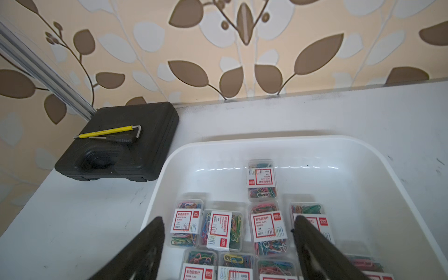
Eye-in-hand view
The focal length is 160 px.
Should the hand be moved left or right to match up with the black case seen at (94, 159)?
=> left
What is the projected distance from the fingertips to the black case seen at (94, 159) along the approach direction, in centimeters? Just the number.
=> 25.2
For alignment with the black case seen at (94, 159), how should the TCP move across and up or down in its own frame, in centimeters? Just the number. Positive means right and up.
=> -32.6, -12.5
